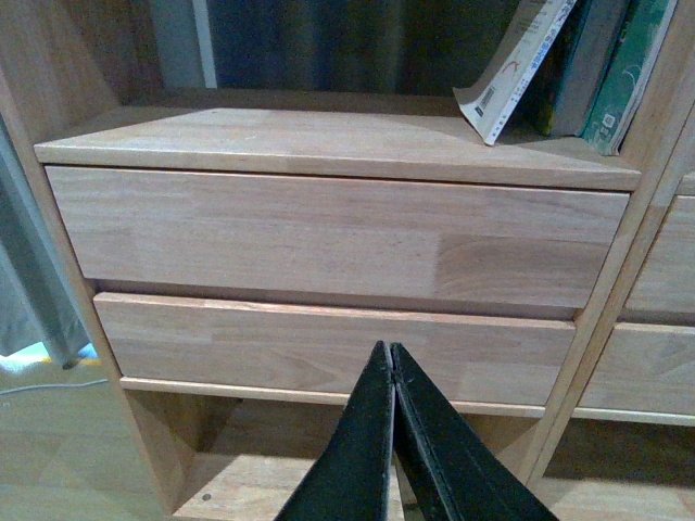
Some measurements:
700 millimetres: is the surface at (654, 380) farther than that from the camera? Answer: no
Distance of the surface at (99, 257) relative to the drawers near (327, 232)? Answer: about 254 millimetres
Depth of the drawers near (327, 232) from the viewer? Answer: about 424 millimetres
